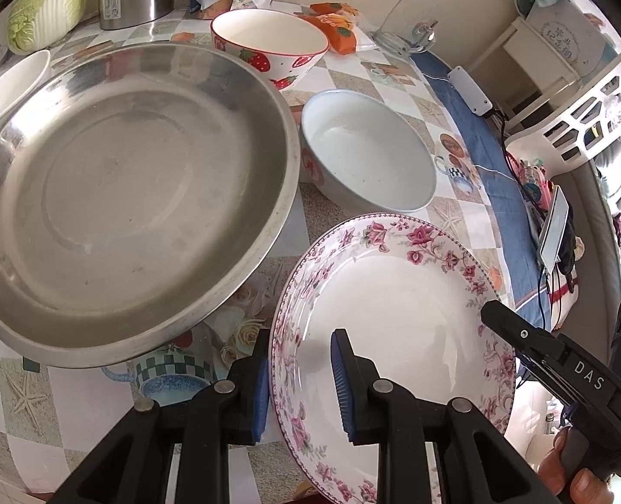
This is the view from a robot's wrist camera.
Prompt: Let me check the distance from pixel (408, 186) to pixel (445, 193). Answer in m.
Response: 0.106 m

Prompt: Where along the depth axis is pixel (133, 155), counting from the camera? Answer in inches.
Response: 5.3 in

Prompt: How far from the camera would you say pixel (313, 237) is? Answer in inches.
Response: 7.5 in

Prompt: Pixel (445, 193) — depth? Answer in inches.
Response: 10.5 in

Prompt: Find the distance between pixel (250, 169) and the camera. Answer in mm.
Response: 155 mm

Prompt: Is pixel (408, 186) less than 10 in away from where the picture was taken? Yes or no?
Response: yes

